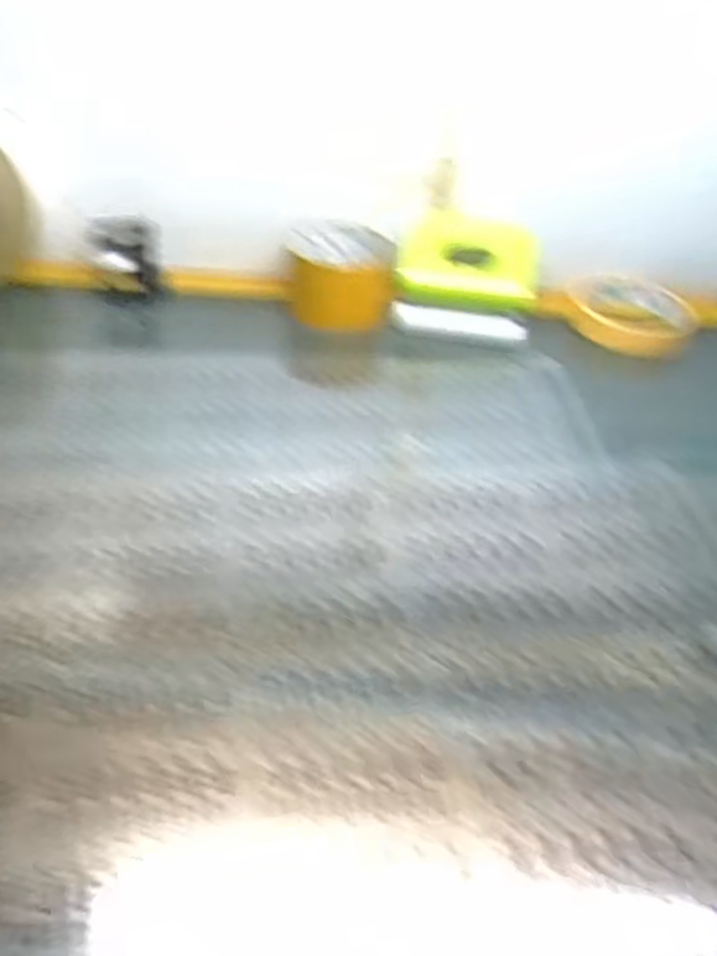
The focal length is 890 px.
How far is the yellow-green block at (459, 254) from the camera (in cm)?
69.2
